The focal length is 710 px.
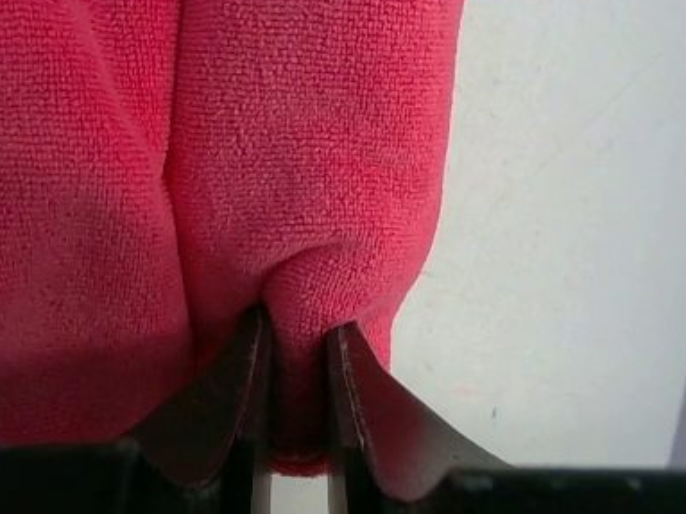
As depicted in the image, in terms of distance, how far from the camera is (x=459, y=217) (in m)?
0.255

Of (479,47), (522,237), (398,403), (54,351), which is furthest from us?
(522,237)

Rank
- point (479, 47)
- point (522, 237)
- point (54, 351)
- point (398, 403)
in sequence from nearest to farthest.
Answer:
point (398, 403) < point (54, 351) < point (479, 47) < point (522, 237)

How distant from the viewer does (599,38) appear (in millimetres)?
322

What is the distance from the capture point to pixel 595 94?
0.328 m

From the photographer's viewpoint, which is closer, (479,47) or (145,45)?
(145,45)

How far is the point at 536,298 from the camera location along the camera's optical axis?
1.034 feet

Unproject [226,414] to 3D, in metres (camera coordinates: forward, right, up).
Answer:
(0.089, -0.015, -0.020)

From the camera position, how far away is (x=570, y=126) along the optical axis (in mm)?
314

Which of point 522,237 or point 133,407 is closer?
point 133,407

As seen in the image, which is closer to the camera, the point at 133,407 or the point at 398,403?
the point at 398,403

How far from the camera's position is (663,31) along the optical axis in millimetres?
384

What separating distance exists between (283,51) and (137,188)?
35 millimetres

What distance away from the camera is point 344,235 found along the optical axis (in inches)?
5.07

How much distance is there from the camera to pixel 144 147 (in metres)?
0.124

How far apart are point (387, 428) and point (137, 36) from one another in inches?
3.21

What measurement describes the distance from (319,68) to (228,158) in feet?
0.076

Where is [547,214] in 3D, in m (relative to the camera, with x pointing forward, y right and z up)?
(0.310, 0.088, 0.019)

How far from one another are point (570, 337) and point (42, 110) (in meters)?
0.299

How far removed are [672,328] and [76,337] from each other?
45.5cm

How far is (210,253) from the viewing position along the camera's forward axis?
134mm

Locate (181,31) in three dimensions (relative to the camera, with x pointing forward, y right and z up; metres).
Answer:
(0.128, -0.030, 0.042)

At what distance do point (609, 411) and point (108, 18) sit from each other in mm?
378
